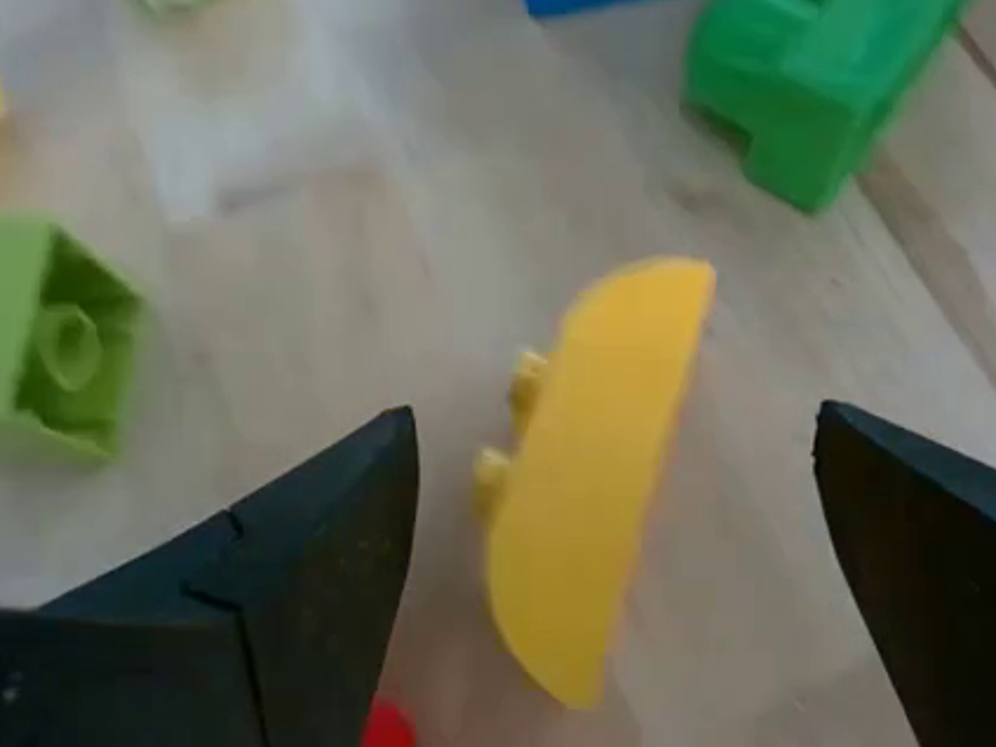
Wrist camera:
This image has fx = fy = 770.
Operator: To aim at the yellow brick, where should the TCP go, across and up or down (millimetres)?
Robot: You point straight at the yellow brick after moving 7mm to the left and 1mm down.
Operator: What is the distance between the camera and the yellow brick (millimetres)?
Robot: The yellow brick lies at roughly 103mm from the camera.
